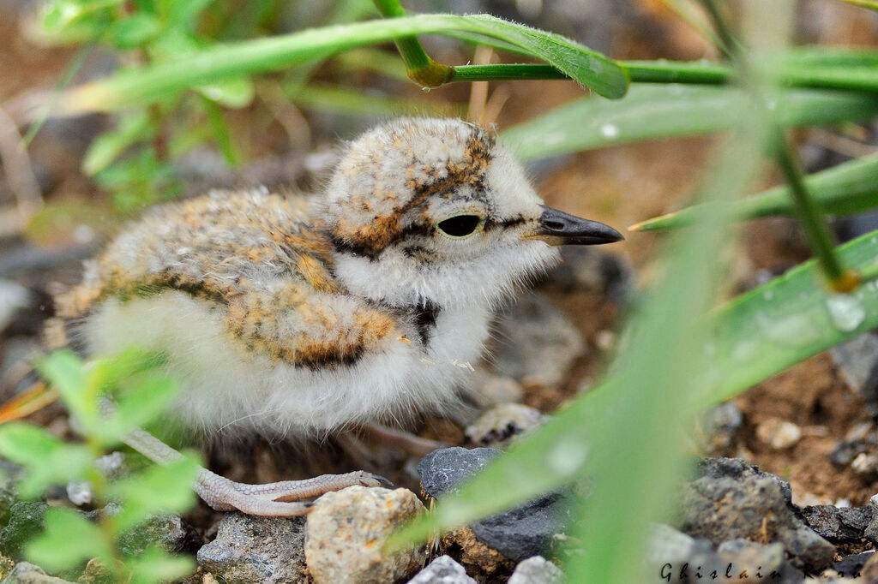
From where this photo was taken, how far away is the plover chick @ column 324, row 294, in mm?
145 millimetres.
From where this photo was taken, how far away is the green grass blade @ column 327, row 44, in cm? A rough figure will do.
Close to 12 centimetres.
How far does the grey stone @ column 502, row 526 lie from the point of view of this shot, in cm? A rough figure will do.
It's roughly 13 centimetres from the lens.
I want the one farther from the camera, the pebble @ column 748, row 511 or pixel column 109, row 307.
The farther one is pixel column 109, row 307.
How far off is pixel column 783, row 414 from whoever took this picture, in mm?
Depth: 164 millimetres.
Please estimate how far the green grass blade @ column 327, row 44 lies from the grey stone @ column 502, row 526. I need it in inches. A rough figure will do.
~2 inches
